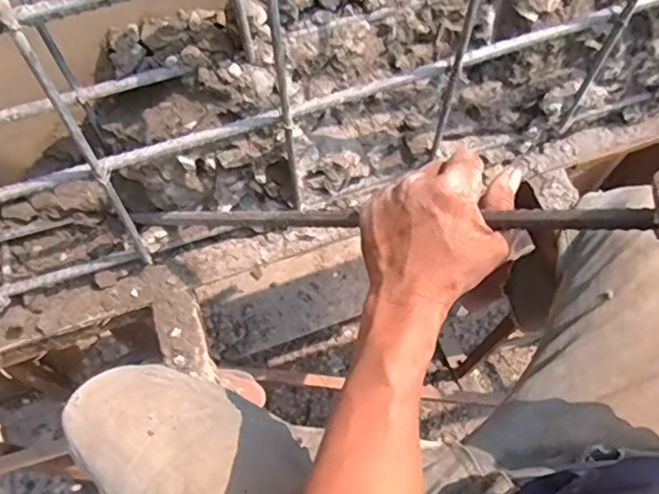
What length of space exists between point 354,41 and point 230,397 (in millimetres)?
371

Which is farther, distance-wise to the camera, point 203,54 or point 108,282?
point 108,282

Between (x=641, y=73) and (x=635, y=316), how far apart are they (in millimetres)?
280

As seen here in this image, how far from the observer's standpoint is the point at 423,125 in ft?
2.064

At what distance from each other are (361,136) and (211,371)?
0.979ft

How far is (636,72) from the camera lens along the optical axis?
0.648 metres

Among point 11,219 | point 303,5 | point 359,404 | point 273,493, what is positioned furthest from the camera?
point 11,219

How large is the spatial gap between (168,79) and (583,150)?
0.509 m

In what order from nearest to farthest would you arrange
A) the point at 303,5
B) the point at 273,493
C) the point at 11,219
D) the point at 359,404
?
1. the point at 359,404
2. the point at 273,493
3. the point at 303,5
4. the point at 11,219

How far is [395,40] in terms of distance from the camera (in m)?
0.560

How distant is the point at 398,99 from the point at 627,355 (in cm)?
33.0

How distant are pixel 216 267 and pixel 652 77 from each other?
1.745ft

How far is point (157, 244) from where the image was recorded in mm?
602

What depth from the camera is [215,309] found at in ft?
5.775

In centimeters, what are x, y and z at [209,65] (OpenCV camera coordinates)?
(-10.7, -16.1, 50.8)

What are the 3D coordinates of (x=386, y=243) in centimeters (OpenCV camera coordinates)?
(4.0, -0.3, 40.8)

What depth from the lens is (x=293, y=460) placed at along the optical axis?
508mm

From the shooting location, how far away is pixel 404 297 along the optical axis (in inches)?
15.48

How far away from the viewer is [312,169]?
60.0cm

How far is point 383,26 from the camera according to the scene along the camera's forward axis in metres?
0.547

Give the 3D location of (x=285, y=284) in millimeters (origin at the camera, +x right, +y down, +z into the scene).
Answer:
(-137, 115, 1792)
